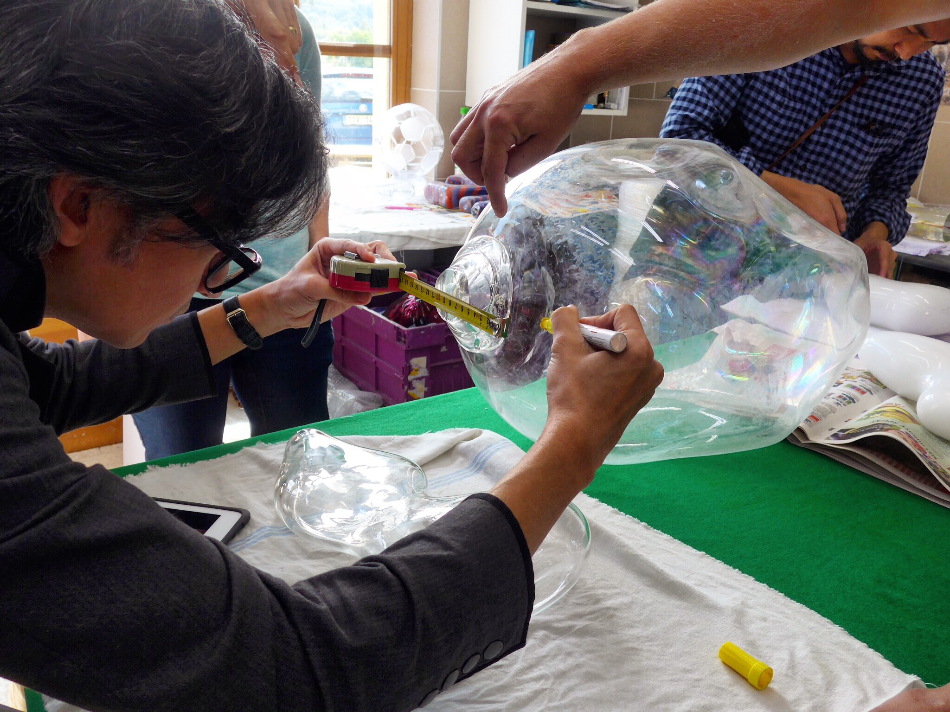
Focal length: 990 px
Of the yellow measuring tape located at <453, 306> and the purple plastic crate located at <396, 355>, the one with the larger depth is the purple plastic crate.
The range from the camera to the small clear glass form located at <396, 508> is 98.9cm.
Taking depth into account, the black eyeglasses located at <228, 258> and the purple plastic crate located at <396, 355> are 116.9cm apart.
